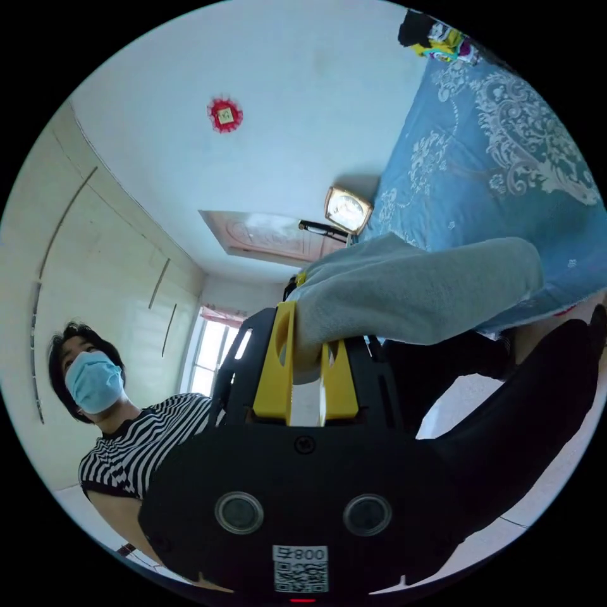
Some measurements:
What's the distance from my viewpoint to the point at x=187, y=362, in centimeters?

315.5 cm

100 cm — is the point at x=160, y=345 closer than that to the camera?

no

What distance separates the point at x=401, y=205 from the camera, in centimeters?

62.4 cm

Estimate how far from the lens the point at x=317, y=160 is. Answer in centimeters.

91.8 cm

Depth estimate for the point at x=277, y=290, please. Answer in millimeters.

3359 mm

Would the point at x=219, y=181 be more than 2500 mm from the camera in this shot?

no

